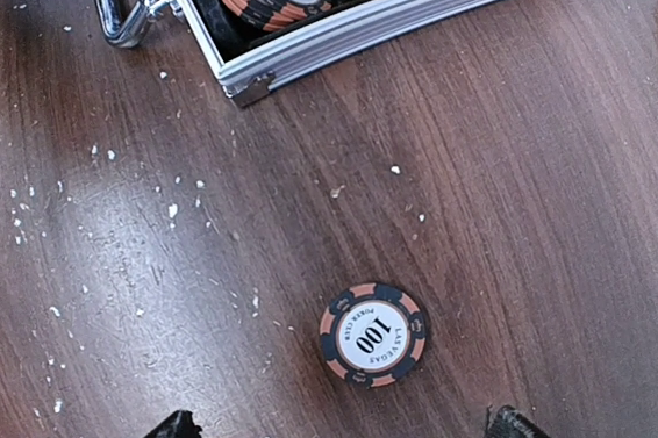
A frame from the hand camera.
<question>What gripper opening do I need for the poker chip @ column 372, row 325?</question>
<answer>1.6 in</answer>
